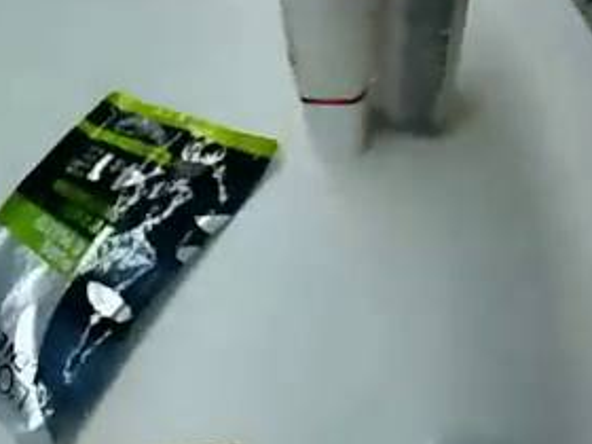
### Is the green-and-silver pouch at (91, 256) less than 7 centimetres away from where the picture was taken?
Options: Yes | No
No

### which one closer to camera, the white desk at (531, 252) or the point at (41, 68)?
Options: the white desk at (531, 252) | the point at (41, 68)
the white desk at (531, 252)

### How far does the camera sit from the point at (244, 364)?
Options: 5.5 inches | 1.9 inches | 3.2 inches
5.5 inches

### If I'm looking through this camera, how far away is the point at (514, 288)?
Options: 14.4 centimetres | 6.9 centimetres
14.4 centimetres

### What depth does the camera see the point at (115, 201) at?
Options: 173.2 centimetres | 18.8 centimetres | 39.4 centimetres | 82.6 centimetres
18.8 centimetres

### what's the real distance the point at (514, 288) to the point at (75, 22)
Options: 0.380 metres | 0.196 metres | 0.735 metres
0.380 metres

